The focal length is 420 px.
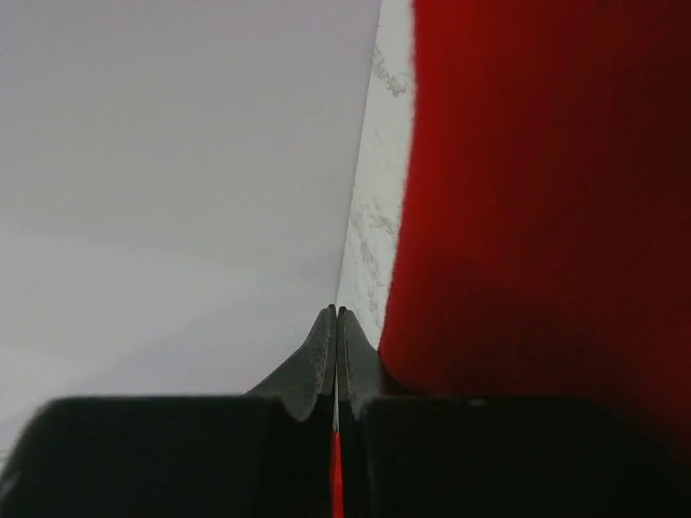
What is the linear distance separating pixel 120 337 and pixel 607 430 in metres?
0.640

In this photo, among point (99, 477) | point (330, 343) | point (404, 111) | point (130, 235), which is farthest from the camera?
point (130, 235)

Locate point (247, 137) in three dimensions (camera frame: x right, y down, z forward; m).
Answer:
(-0.074, -0.095, 0.325)

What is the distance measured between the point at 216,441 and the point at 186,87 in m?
0.295

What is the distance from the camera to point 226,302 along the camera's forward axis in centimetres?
54.9

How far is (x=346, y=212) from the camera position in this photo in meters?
0.431

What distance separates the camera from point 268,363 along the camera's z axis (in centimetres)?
78.4

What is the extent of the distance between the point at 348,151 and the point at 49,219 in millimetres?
262

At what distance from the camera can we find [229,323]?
1.978 ft

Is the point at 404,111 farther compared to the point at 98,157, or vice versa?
the point at 98,157

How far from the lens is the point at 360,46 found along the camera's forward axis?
278 millimetres

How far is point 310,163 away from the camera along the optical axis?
362 mm

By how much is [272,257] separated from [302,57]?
0.244 m

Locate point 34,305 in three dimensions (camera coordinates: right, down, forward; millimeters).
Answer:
(-345, 51, 465)

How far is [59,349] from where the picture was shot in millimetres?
568

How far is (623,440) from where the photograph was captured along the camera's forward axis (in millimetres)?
32

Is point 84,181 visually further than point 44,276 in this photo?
No
